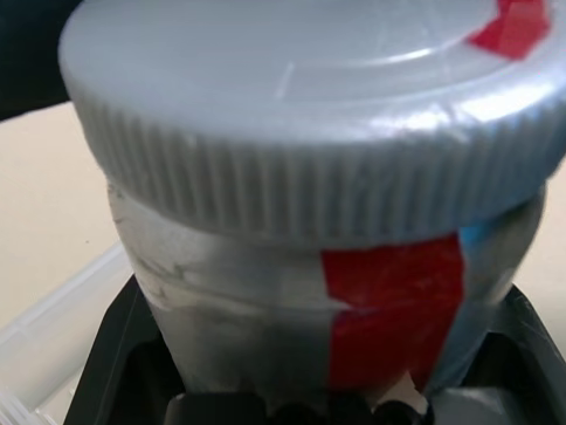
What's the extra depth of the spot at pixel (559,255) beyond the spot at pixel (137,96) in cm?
22.9 cm
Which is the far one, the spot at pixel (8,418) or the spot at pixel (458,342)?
The spot at pixel (8,418)
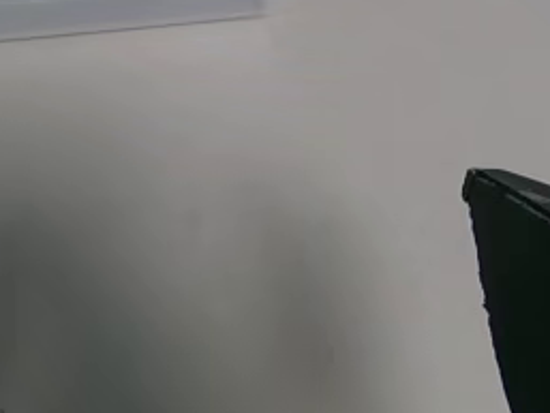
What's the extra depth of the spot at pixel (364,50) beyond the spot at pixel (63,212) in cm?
5.1 cm
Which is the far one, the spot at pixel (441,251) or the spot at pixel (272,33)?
The spot at pixel (272,33)
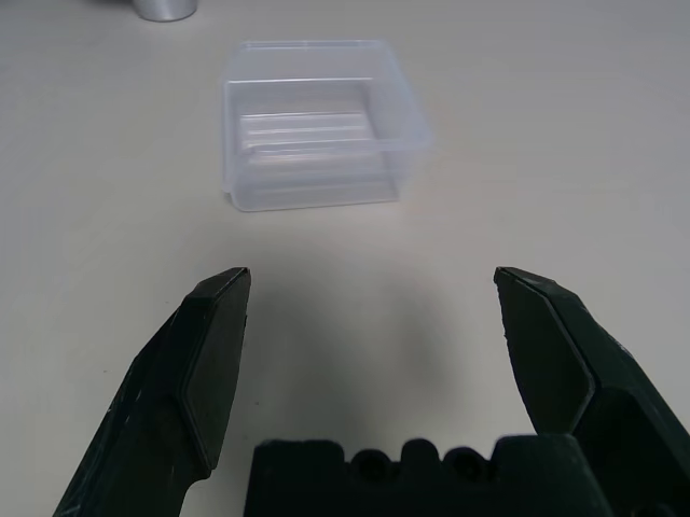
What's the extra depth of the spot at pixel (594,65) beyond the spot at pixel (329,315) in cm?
17.7 cm
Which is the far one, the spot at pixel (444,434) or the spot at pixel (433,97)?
The spot at pixel (433,97)
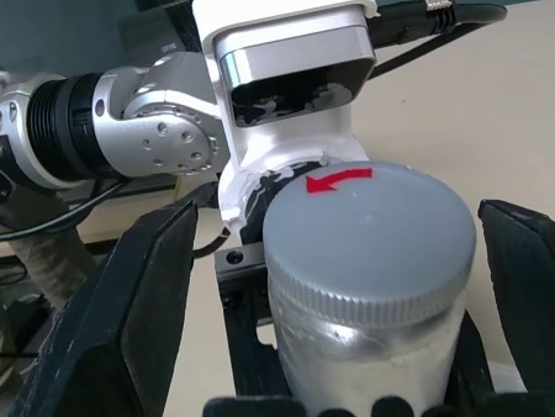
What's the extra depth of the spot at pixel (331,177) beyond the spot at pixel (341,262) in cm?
2.5 cm
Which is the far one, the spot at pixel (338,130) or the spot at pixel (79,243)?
The spot at pixel (79,243)
